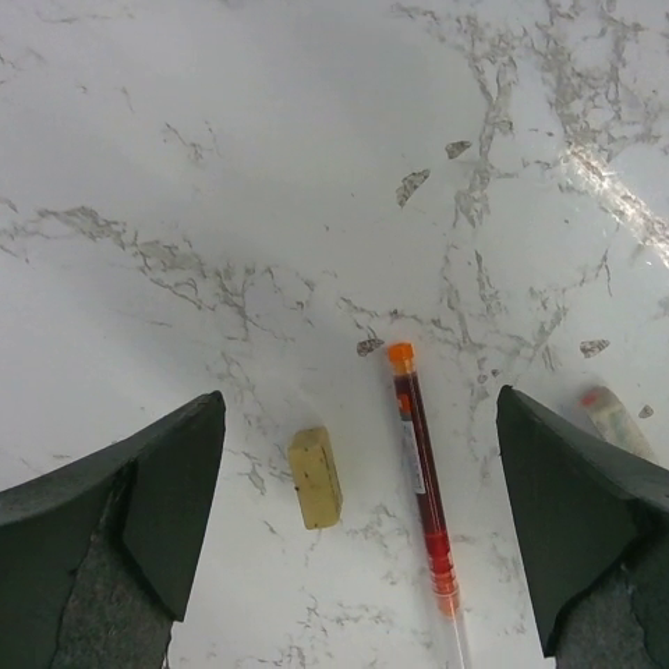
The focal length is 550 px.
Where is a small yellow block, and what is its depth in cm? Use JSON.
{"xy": [318, 488], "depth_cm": 20.2}
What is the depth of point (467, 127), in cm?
19.5
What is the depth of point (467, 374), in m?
0.211
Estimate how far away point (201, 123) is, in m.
0.200
